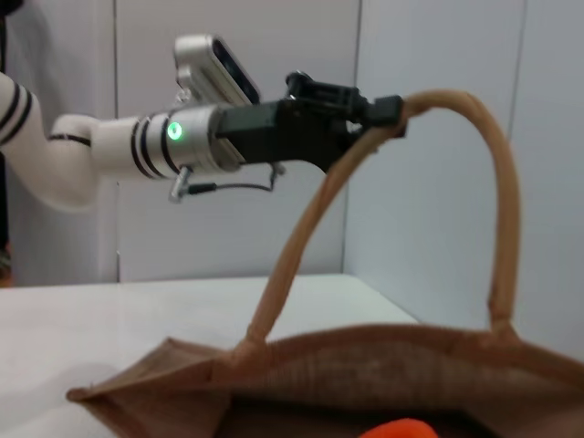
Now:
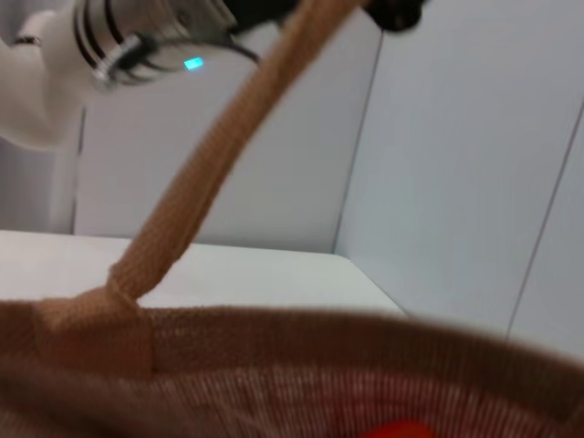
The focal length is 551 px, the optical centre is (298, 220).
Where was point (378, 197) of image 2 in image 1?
[373, 219]
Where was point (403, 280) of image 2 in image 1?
[403, 285]
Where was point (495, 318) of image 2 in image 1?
[477, 302]
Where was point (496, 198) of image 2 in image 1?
[464, 205]
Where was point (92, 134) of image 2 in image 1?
[127, 196]
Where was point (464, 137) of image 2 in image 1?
[433, 159]
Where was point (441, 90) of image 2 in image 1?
[410, 124]
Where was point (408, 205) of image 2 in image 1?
[398, 222]
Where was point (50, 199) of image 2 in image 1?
[98, 254]
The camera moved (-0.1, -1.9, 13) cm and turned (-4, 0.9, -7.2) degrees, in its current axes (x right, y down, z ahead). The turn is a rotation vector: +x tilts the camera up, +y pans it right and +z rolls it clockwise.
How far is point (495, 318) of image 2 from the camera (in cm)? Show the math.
In image 1: (477, 302)
Lens distortion: small
Without the rotation = (477, 302) rotated by (4, -0.9, 7.2) degrees = (457, 284)
Disparity in x = 457 - 495 = -38 px
Pixels from centre = 457 - 298 = 159 px
Depth = (focal length * move right - pixels from centre * move ahead) / disparity = (551 * (-0.1) - 159 * 13) / (-38) = (-55.1 - 2067) / (-38) = -2122.1 / (-38) = 55.8 cm
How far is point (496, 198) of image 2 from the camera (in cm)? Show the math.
In image 1: (464, 205)
Lens distortion: small
Without the rotation = (464, 205) rotated by (4, -0.9, 7.2) degrees = (458, 187)
Disparity in x = 458 - 496 = -38 px
Pixels from centre = 458 - 298 = 160 px
Depth = (focal length * move right - pixels from centre * move ahead) / disparity = (551 * (-0.1) - 160 * 13) / (-38) = (-55.1 - 2080) / (-38) = -2135.1 / (-38) = 56.2 cm
